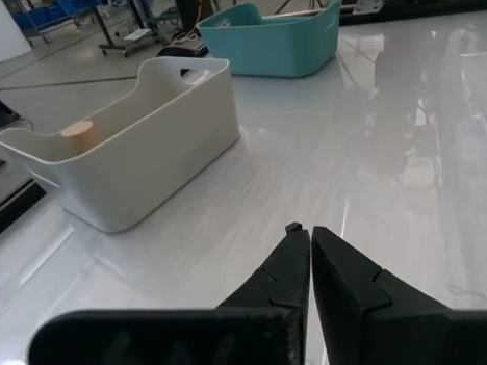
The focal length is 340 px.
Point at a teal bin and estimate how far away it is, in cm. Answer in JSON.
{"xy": [273, 47], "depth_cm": 47.5}
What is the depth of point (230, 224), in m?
0.292
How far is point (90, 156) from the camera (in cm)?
25.4
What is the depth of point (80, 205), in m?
0.291
